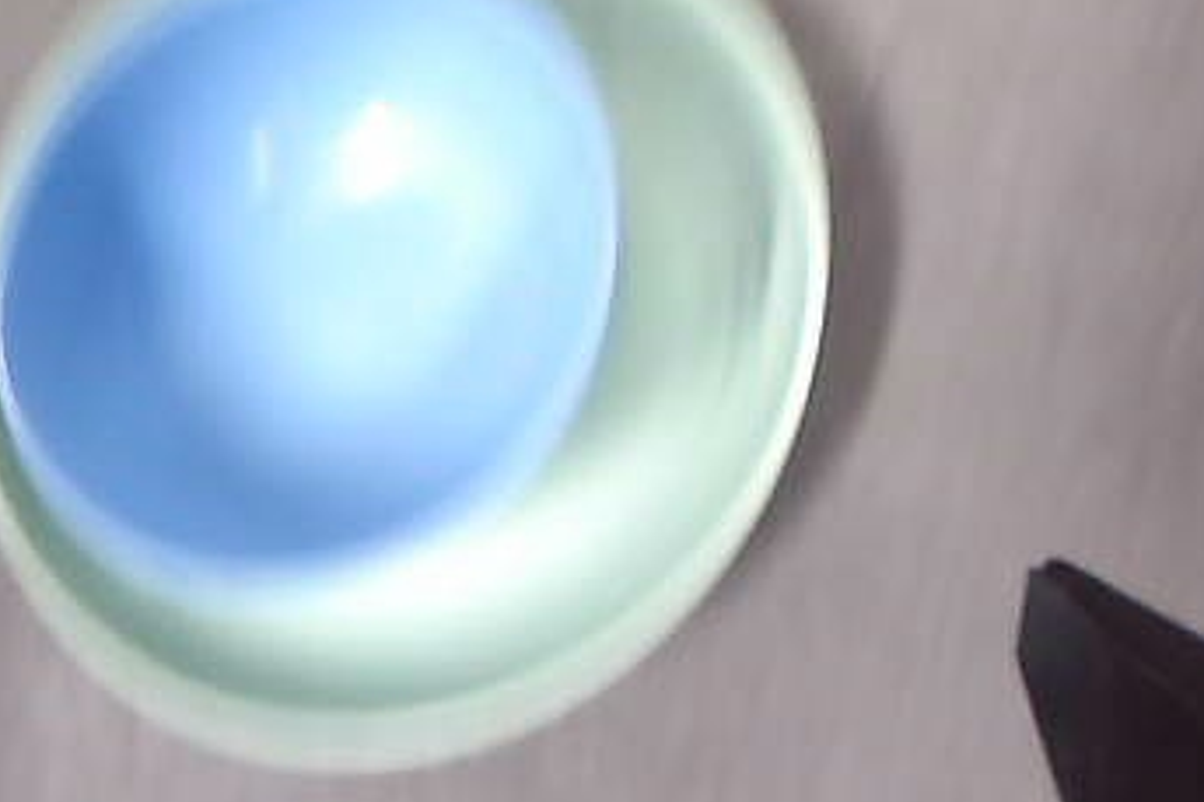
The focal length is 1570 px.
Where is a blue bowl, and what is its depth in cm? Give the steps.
Location: (309, 257)
Edges: (1, 250), (614, 250)
Span in pixels = 614 − 1 = 613 px
Physical span ≈ 13.4 cm
Depth = focal length × physical span ÷ span in pixels = 1570 × 13.4 ÷ 613 = 34.3 cm
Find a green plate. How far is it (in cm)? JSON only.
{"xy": [418, 660], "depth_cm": 33.8}
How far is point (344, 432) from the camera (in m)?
0.351
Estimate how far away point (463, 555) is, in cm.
34.1
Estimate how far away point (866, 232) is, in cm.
33.0
